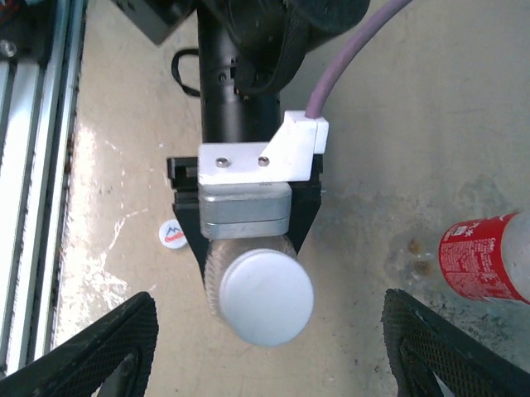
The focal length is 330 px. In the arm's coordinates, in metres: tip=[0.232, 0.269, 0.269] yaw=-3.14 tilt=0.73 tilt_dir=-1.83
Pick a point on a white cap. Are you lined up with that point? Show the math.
White cap: pixel (267, 296)
Going straight down, the gripper lands at: (250, 296)
Gap right in the image ~ 0.007 m
Gap up in the image ~ 0.000 m
Image right, in the arm's axes = (cos(yaw), sin(yaw)) = (cos(-3.14), sin(-3.14)) = (-1.000, -0.002)
Image up, in the arm's axes = (-sin(yaw), cos(yaw)) = (0.002, -1.000)
Move = gap right * image right + gap up * image up = 0.007 * (-1.000, -0.002) + 0.000 * (0.002, -1.000) = (-0.007, 0.000) m
Target = tip + move = (0.232, 0.269) + (-0.007, 0.000) = (0.225, 0.269) m
Length of the move = sqrt((-0.007)**2 + 0.000**2) = 0.007 m
Lined up (within 0.02 m)? 0.007 < 0.02, so yes
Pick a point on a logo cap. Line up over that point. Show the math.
Logo cap: pixel (172, 234)
Going straight down, the gripper lands at: (250, 296)
Gap right in the image ~ -0.049 m
Gap up in the image ~ 0.046 m
Image right, in the arm's axes = (cos(yaw), sin(yaw)) = (cos(-3.14), sin(-3.14)) = (-1.000, -0.002)
Image up, in the arm's axes = (-sin(yaw), cos(yaw)) = (0.002, -1.000)
Move = gap right * image right + gap up * image up = -0.049 * (-1.000, -0.002) + 0.046 * (0.002, -1.000) = (0.049, -0.046) m
Target = tip + move = (0.232, 0.269) + (0.049, -0.046) = (0.281, 0.223) m
Length of the move = sqrt(0.049**2 + (-0.046)**2) = 0.067 m
Already lined up (within 0.02 m)? 0.067 >= 0.02, so no
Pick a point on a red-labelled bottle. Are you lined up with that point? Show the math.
Red-labelled bottle: pixel (484, 259)
Going straight down, the gripper lands at: (250, 296)
Gap right in the image ~ 0.185 m
Gap up in the image ~ 0.016 m
Image right, in the arm's axes = (cos(yaw), sin(yaw)) = (cos(-3.14), sin(-3.14)) = (-1.000, -0.002)
Image up, in the arm's axes = (-sin(yaw), cos(yaw)) = (0.002, -1.000)
Move = gap right * image right + gap up * image up = 0.185 * (-1.000, -0.002) + 0.016 * (0.002, -1.000) = (-0.185, -0.016) m
Target = tip + move = (0.232, 0.269) + (-0.185, -0.016) = (0.047, 0.253) m
Length of the move = sqrt((-0.185)**2 + (-0.016)**2) = 0.186 m
Lined up (within 0.02 m)? 0.186 >= 0.02, so no
